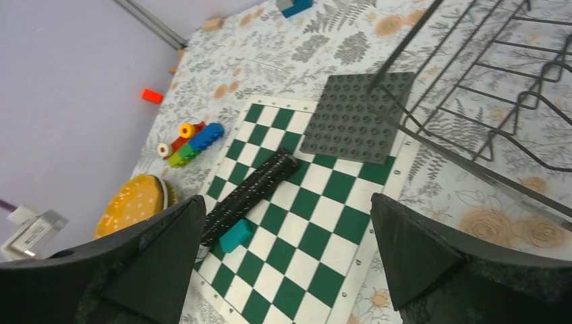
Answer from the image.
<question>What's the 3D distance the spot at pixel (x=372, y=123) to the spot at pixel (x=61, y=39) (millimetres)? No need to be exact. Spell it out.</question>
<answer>seven hundred forty-seven millimetres</answer>
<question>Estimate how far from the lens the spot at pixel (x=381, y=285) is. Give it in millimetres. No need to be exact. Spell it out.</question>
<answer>two hundred ninety-eight millimetres</answer>
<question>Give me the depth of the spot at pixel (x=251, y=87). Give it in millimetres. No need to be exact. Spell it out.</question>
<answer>five hundred sixty-eight millimetres</answer>
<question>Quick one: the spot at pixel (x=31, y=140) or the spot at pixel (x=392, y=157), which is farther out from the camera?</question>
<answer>the spot at pixel (x=31, y=140)</answer>
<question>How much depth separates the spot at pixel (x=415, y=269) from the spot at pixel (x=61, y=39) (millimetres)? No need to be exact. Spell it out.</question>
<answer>five hundred seventy-six millimetres</answer>
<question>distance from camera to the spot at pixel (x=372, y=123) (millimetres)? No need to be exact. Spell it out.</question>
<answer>three hundred sixty-eight millimetres</answer>
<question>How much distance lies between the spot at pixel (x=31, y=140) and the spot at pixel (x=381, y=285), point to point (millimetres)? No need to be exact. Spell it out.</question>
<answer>seven hundred sixty-seven millimetres</answer>
